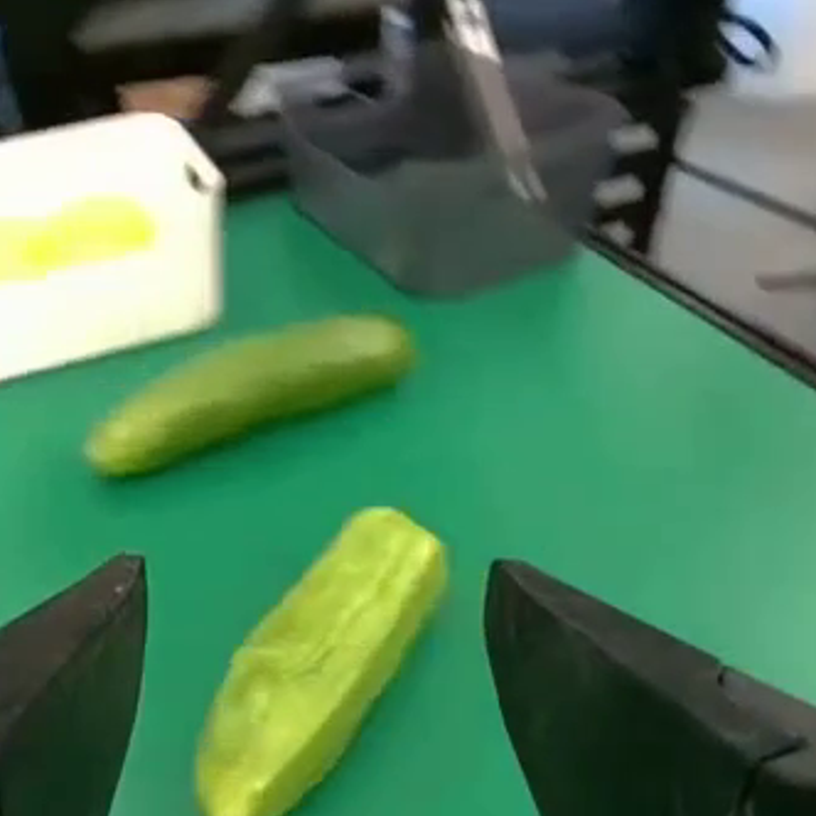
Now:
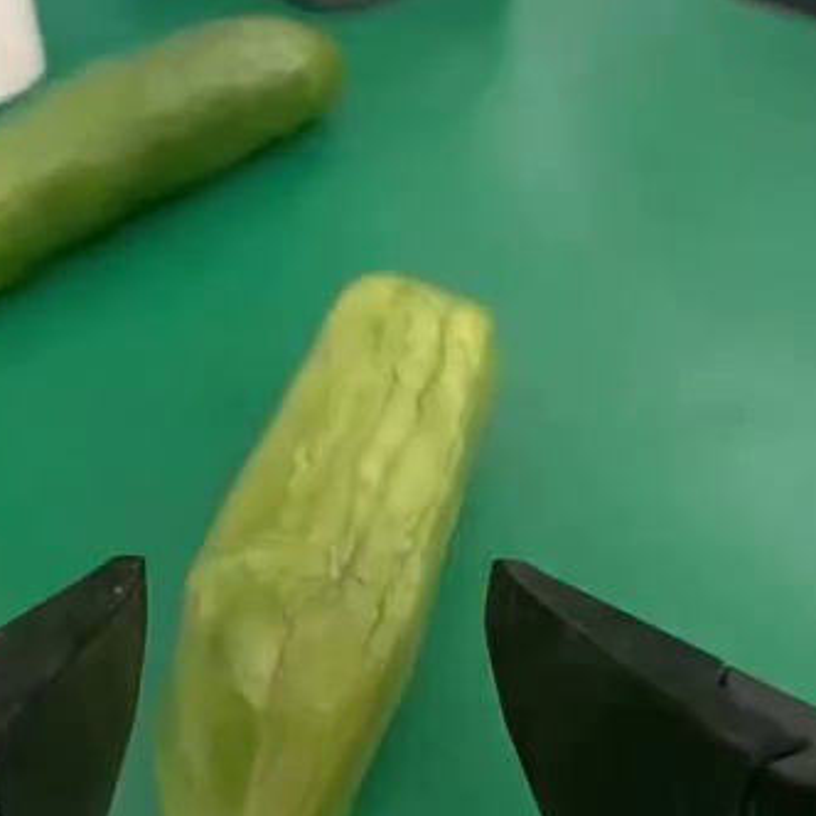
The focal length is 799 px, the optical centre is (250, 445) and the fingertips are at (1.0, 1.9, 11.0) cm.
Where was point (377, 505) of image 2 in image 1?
[341, 636]
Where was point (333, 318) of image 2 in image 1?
[344, 528]
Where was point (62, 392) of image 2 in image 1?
[183, 540]
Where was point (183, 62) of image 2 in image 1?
[304, 345]
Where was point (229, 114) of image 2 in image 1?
[330, 380]
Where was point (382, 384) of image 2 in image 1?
[363, 572]
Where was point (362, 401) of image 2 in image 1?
[348, 580]
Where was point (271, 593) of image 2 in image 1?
[268, 667]
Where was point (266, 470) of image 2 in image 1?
[287, 608]
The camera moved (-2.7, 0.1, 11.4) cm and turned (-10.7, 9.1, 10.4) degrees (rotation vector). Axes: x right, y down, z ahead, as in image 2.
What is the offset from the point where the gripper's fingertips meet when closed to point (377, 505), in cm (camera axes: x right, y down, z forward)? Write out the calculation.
Same point in image 1: (341, 636)
Lens distortion: small
Corrected for the turn = (341, 636) rotated by (10.7, -9.1, -10.4) degrees = (232, 475)
Disparity in x = 232 - 377 = -145 px
Pixels from centre = 232 - 250 = -18 px
Depth = (focal length · move right - pixels from centre · move ahead) / disparity = (799 · (-2.7) - (-18) · 11.4) / (-145) = (-2157.3 - (-205.2)) / (-145) = -1952.1 / (-145) = 13.5 cm
Right of the camera = (x - centre x) · depth / focal length = (377 - 250) · 13.5 / 799 = 2.1 cm
Down from the camera = (y - centre y) · depth / focal length = (505 - 445) · 13.5 / 799 = 1.0 cm
From the fingertips = (right, down, depth) - fingertips = (2.1, 1.0, 13.5) - (1.0, 1.9, 11.0) = (1.1, -0.9, 2.5) cm
Between the fingers? no
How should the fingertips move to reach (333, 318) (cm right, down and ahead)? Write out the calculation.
Same point in image 1: (344, 528)
Lens distortion: small
Corrected for the turn = (344, 528) rotated by (10.7, -9.1, -10.4) degrees = (217, 372)
Disparity in x = 217 - 333 = -116 px
Pixels from centre = 217 - 250 = -33 px
Depth = (focal length · move right - pixels from centre · move ahead) / disparity = (799 · (-2.7) - (-33) · 11.4) / (-116) = (-2157.3 - (-376.2)) / (-116) = -1781.1 / (-116) = 15.4 cm
Right of the camera = (x - centre x) · depth / focal length = (333 - 250) · 15.4 / 799 = 1.6 cm
Down from the camera = (y - centre y) · depth / focal length = (318 - 445) · 15.4 / 799 = -2.4 cm
From the fingertips = (right, down, depth) - fingertips = (1.6, -2.4, 15.4) - (1.0, 1.9, 11.0) = (0.6, -4.3, 4.4) cm
Between the fingers? no
